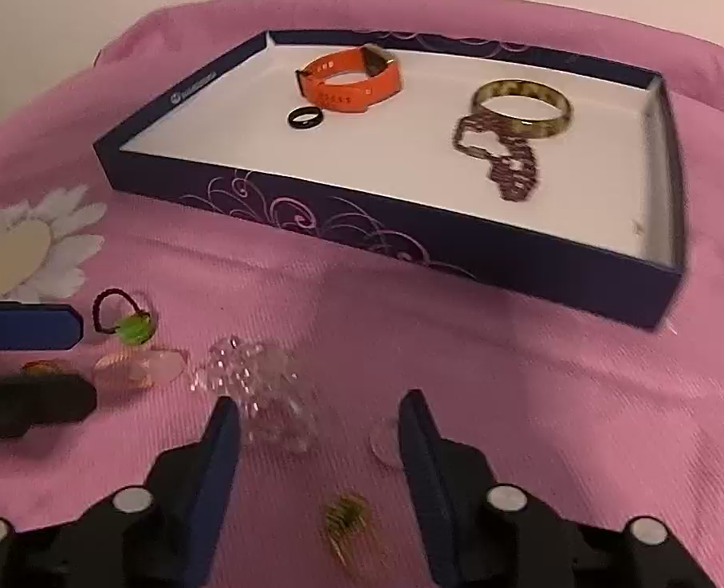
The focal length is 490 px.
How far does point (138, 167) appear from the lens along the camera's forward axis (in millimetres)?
239

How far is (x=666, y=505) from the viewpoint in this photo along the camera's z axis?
11.8 cm

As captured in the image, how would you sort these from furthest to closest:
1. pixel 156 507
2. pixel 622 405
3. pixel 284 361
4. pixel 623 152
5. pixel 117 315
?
pixel 623 152 → pixel 117 315 → pixel 284 361 → pixel 622 405 → pixel 156 507

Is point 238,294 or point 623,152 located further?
point 623,152

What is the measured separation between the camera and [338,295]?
19.1 centimetres

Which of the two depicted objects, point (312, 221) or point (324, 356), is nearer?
point (324, 356)

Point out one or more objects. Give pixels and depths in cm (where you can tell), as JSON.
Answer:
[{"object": "gold bangle", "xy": [525, 107]}, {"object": "dark blue tray", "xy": [393, 232], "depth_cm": 18.9}, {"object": "green-bead ring", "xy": [125, 323]}, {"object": "orange watch band", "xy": [350, 79]}, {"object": "dark beaded bracelet", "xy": [505, 158]}, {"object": "pink ring", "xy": [143, 366]}]

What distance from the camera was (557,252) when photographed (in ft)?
0.520

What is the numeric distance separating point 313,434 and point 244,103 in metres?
0.258

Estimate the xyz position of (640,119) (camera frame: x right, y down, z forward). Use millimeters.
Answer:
(181, -110, 263)

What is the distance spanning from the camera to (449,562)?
70mm

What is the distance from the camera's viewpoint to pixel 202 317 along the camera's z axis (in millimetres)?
189

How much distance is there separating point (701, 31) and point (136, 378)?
0.438 m

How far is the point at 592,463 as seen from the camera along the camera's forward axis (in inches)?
5.22

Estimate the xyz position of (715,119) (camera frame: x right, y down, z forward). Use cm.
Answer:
(23.3, -11.0, 24.2)

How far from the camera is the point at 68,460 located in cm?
14.6

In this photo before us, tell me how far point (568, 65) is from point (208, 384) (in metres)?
0.283

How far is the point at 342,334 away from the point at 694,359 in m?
0.135
